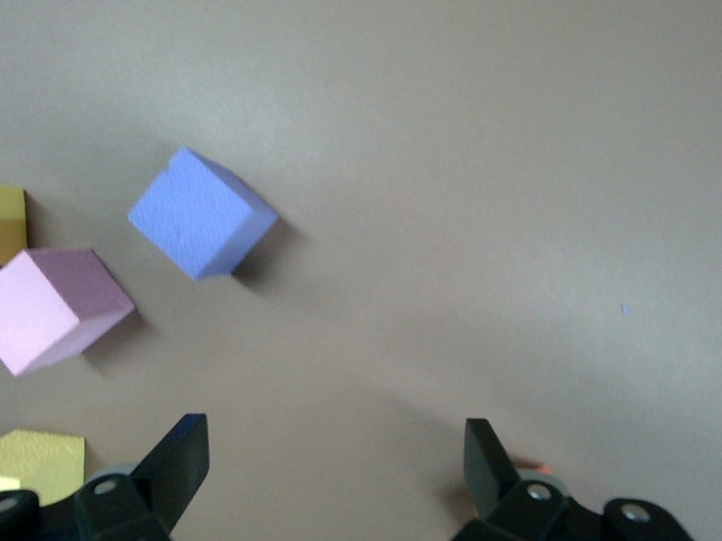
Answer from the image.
- To drag a selection box from the center of the blue block located at [199, 213] to the center of the purple block located at [61, 301] in top-origin pixel coordinates, would the y displacement be negative or positive?
- positive
- After a quarter turn to the left, which edge would the blue block located at [199, 213] be closer to, the top or bottom?
- bottom
- So that the arms' paths don't cross, which object should the left-hand arm in the image handle, the blue block located at [199, 213] or the yellow cube located at [14, 230]?
- the yellow cube
